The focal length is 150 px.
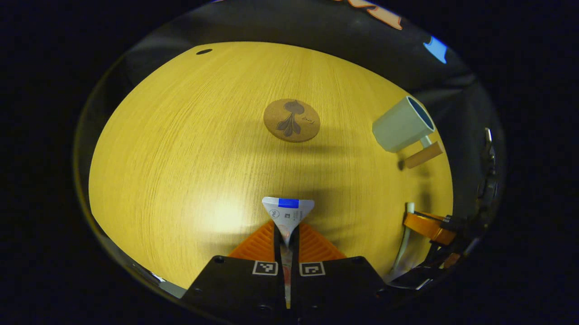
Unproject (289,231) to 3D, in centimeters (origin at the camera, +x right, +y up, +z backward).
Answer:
(0.0, -6.3, -11.1)

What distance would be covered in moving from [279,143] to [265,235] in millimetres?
124

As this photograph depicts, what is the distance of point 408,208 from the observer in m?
0.18

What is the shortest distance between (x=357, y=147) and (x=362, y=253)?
185mm

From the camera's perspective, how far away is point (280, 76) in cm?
24.0

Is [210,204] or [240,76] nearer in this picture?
[210,204]

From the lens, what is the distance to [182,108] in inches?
6.73

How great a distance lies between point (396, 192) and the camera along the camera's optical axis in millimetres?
198

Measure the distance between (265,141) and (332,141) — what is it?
97 millimetres

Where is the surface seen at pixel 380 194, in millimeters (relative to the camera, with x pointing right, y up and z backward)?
(141, -50, -189)

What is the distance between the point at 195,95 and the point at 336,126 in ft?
0.82

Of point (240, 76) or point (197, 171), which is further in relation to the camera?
point (240, 76)

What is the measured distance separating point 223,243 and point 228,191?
6.9 centimetres

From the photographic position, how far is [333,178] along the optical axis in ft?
0.60

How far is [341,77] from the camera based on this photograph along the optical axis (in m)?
0.29

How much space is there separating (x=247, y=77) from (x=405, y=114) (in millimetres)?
286

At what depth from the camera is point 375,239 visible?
161 mm

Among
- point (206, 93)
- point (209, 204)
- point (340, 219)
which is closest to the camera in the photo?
point (209, 204)

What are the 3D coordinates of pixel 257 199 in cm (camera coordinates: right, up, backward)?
(-3.6, -4.2, -15.2)

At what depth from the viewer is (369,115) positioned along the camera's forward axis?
25.3 centimetres

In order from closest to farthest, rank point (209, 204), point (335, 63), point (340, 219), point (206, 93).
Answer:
point (209, 204) → point (340, 219) → point (206, 93) → point (335, 63)

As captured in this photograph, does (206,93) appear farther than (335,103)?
No

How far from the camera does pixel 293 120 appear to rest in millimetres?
199
